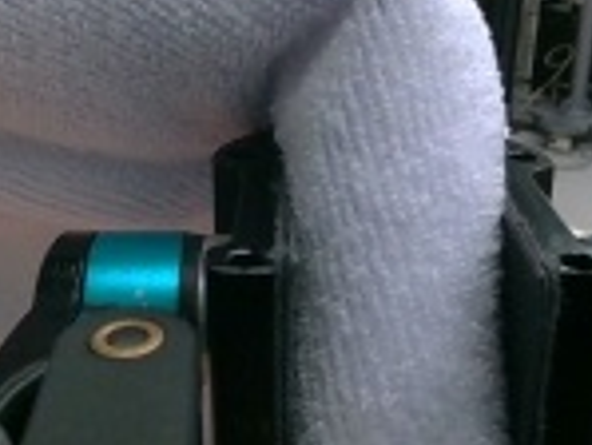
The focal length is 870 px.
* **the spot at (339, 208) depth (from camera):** 8.5 cm
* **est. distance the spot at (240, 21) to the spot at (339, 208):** 2.2 cm
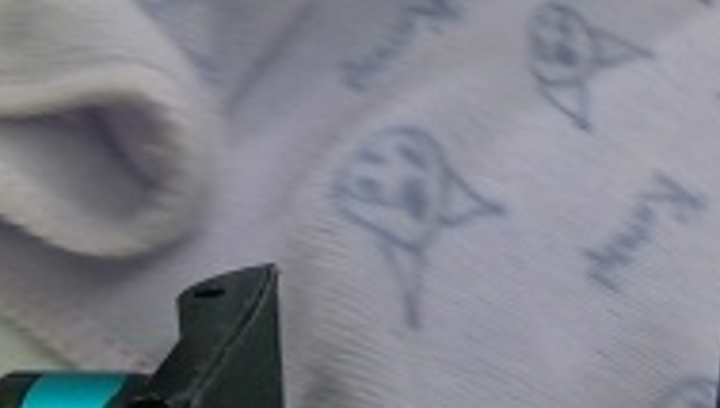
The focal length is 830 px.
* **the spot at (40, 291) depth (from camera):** 11.5 cm
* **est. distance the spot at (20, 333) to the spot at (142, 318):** 2.2 cm
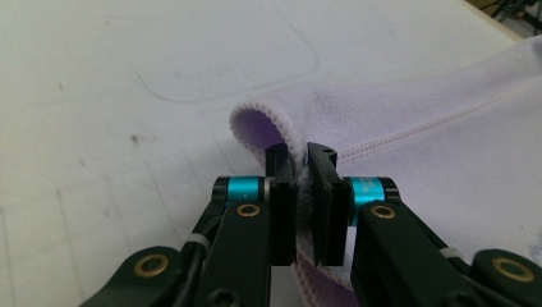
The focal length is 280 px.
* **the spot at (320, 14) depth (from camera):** 29.0 cm
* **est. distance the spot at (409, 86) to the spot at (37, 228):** 23.4 cm
